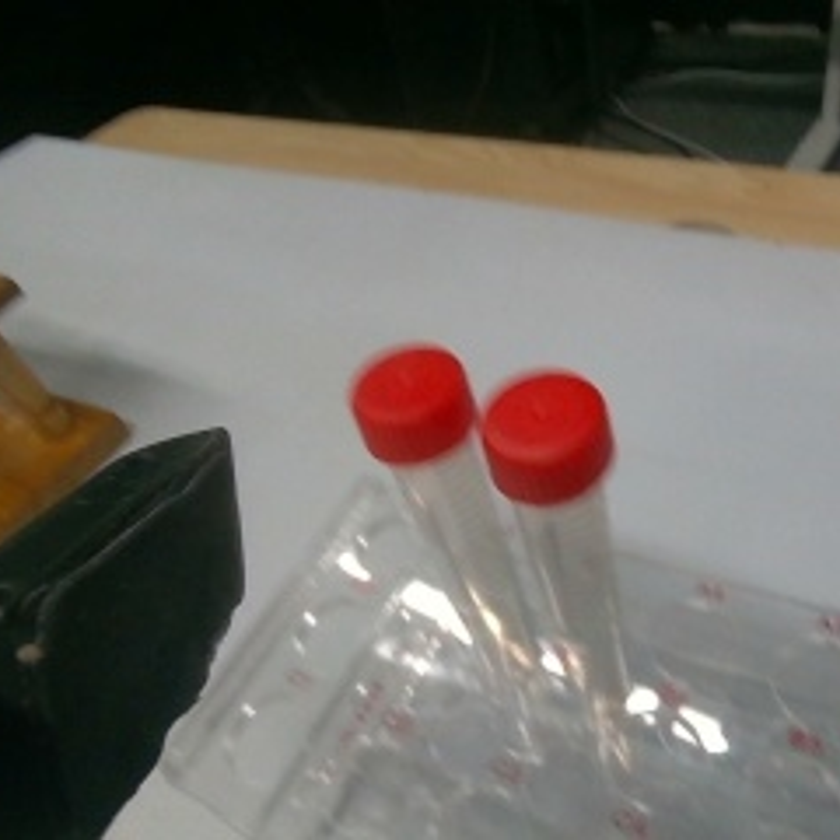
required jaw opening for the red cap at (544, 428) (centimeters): 1.9
